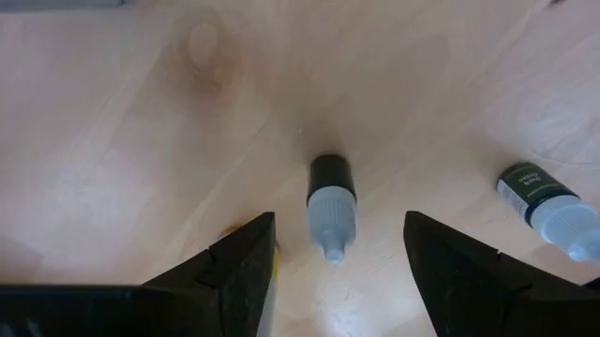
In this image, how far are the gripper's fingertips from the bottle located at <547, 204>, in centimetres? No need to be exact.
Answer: The straight-line distance between the gripper tips and the bottle located at <547, 204> is 8 centimetres.
